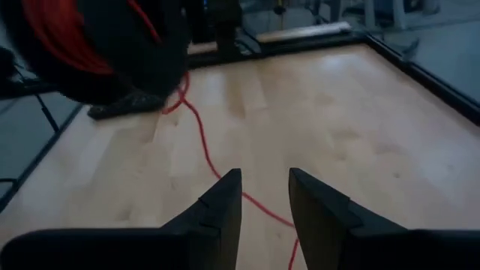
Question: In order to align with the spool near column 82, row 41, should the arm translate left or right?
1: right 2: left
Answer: 2

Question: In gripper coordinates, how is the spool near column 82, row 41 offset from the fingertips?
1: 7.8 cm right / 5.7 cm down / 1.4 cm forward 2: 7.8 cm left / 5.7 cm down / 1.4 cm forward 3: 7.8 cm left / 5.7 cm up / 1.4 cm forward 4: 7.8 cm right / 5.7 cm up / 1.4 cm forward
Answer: 3

